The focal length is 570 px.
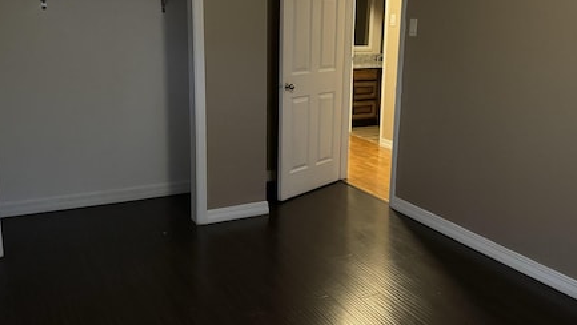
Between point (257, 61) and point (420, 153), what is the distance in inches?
51.8

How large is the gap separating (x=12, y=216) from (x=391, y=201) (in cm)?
273

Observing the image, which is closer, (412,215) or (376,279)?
(376,279)

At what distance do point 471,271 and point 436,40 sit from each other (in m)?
1.52

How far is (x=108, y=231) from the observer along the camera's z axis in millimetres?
3877

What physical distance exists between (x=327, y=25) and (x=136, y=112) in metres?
1.61

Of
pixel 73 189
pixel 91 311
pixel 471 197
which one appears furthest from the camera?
pixel 73 189

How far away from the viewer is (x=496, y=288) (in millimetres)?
3122

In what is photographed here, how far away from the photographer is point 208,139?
393 centimetres

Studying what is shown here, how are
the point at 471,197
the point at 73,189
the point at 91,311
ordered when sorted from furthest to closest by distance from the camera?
the point at 73,189
the point at 471,197
the point at 91,311

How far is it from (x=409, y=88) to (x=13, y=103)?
2735 mm

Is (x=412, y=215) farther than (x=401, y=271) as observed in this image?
Yes

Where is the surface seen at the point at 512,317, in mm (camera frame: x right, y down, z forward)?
(1106, 766, 2819)

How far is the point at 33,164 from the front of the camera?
4132 mm

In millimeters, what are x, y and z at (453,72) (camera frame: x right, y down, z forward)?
(1075, -585, 3672)

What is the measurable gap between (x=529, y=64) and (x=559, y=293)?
1.26 metres

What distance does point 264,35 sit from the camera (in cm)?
394

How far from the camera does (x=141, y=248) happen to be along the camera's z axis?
142 inches

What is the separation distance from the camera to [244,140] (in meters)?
4.07

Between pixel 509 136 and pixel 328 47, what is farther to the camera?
pixel 328 47

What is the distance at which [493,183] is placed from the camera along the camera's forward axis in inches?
137

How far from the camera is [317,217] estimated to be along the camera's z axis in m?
4.16

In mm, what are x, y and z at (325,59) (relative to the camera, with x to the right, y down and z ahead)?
(298, -821, 4530)
